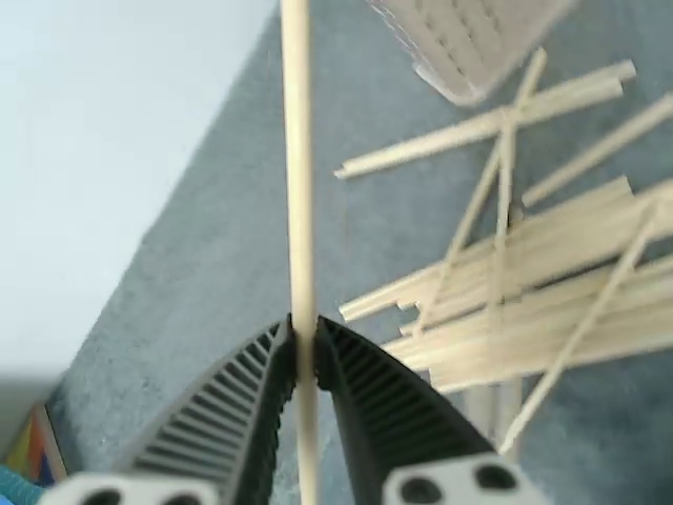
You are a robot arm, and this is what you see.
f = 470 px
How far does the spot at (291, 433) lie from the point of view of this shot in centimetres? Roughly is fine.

The spot at (291, 433) is at a depth of 35cm.

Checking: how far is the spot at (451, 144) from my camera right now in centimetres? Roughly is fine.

The camera is separated from the spot at (451, 144) by 33cm.

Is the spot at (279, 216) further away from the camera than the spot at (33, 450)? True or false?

False

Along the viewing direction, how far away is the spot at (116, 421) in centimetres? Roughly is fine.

From the lens, the spot at (116, 421) is about 47cm away.

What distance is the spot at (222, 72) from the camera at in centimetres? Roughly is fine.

The z-distance from the camera to the spot at (222, 72) is 47cm.

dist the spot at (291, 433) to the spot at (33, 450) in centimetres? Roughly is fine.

The Euclidean distance from the spot at (291, 433) to the spot at (33, 450) measures 35cm.

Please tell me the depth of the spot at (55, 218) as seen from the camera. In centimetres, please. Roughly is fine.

The z-distance from the camera to the spot at (55, 218) is 45cm.

